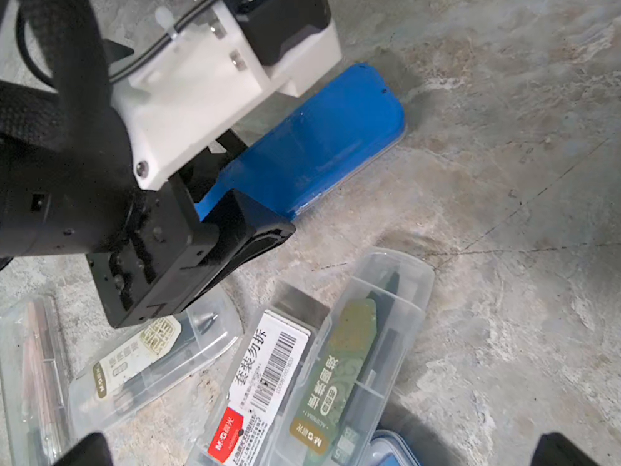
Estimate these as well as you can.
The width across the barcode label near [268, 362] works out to 30mm.
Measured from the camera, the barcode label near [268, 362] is 234mm away.
